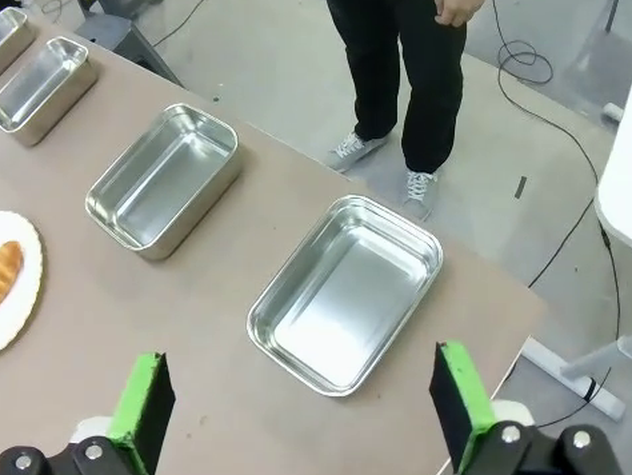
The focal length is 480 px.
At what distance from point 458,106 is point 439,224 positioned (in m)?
0.414

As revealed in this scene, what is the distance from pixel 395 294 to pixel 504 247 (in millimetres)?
1070

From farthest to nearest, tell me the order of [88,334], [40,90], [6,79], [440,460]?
[6,79] → [40,90] → [88,334] → [440,460]

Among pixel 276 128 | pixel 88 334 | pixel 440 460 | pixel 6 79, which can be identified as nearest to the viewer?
pixel 440 460

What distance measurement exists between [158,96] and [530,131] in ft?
4.539

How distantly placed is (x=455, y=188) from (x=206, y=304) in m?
1.200

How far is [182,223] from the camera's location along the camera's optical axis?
526 millimetres

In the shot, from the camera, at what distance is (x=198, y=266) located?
1.781ft

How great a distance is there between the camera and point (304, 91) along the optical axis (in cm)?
181.4

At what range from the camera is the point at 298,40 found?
1.934 meters

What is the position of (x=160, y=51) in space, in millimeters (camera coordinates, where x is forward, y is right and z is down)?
(2038, -711, -865)

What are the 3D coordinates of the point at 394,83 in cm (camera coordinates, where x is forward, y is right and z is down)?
(137.7, 23.8, -45.7)

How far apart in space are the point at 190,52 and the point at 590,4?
1.897 metres

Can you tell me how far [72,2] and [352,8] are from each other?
83.16 inches

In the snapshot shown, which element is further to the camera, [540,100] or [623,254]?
[540,100]

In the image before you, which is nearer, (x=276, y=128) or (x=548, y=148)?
(x=548, y=148)

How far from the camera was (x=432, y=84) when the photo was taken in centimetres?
110.7

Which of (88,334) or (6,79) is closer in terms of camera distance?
(88,334)

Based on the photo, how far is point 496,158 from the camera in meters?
1.569

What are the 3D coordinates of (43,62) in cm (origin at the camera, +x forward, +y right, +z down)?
(69.2, -46.2, -30.1)

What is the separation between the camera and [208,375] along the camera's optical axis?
48.9 cm

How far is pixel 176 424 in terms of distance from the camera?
47.1cm

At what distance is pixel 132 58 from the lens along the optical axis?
1502 mm
